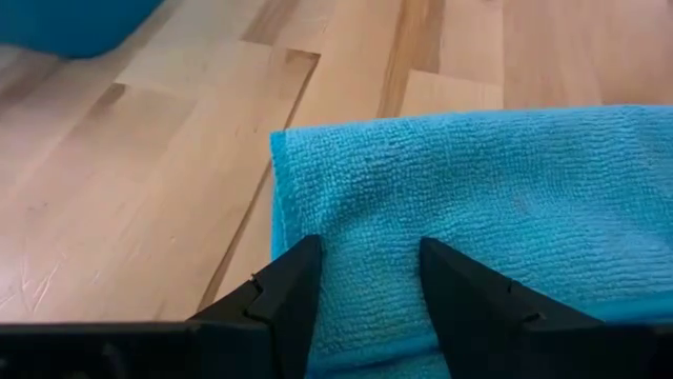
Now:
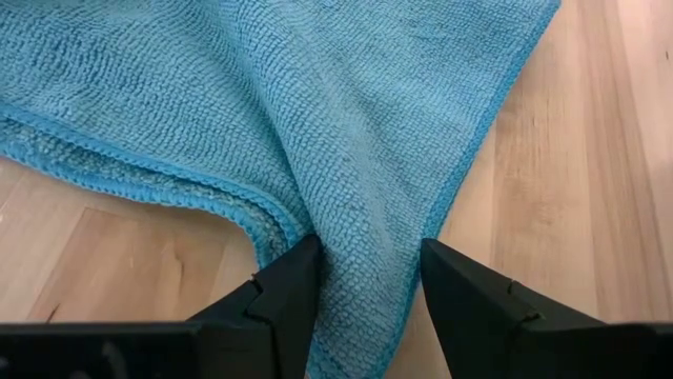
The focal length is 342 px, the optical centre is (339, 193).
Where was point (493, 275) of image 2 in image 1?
on the gripper
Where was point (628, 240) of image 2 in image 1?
out of view
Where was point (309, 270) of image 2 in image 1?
on the gripper
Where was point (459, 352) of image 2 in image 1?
on the gripper
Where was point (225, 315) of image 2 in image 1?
on the gripper
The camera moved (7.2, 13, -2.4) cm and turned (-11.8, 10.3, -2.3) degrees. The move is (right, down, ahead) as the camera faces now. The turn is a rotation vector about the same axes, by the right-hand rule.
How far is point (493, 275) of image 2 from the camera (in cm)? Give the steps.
Match in image 1: it moves with the camera, so can't triangulate
Estimated depth ≈ 7.7 cm
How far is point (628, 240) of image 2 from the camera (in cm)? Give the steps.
Match in image 1: out of view, so can't triangulate
Estimated depth ≈ 13.3 cm
